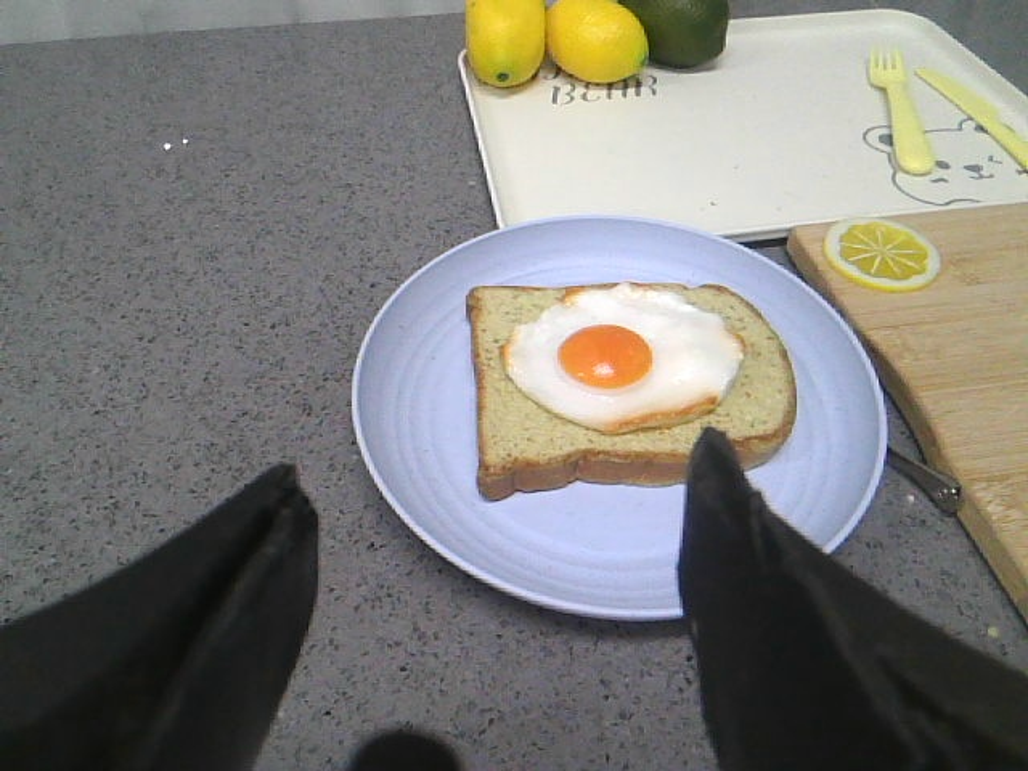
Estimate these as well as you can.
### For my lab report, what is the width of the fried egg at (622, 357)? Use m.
0.105 metres

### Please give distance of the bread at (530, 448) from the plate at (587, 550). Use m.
0.046 metres

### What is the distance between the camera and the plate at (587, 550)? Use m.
0.314 metres

